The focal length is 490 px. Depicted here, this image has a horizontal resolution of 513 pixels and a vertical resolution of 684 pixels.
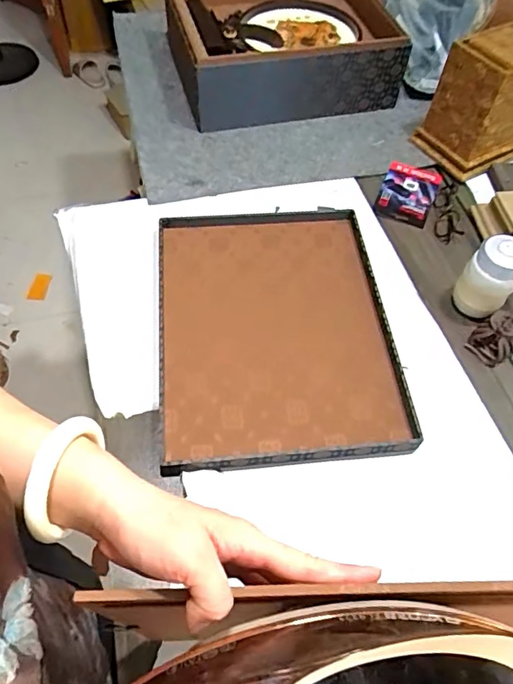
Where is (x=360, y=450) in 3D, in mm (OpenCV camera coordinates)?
(139, 145, 663)

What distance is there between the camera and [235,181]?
95.3 cm

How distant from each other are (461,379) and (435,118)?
1.913 ft

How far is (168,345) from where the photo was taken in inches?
29.12

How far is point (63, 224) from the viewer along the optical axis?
0.899m

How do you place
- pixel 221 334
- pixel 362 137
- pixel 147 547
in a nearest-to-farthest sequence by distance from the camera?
pixel 147 547
pixel 221 334
pixel 362 137

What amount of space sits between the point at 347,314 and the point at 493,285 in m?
0.221

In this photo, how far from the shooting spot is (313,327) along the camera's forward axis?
0.770 metres

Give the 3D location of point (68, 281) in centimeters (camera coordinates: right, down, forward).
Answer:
(-67.5, -21.9, 177.7)

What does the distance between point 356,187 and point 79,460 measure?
2.706ft

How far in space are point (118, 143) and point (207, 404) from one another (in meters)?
1.879

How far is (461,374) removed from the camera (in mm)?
758

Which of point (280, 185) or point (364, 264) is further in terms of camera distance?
point (280, 185)

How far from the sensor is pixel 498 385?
29.85 inches

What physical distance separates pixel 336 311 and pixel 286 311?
0.079 m

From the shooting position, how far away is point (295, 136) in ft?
3.587

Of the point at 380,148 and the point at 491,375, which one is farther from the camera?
the point at 380,148

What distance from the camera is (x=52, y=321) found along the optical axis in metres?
1.696

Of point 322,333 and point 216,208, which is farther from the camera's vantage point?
point 216,208

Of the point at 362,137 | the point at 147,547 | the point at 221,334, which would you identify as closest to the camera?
the point at 147,547

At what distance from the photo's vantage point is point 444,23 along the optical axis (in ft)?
4.048

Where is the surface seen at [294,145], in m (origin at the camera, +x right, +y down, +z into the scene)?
(0.079, -0.407, 1.026)

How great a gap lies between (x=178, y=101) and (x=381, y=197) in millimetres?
492
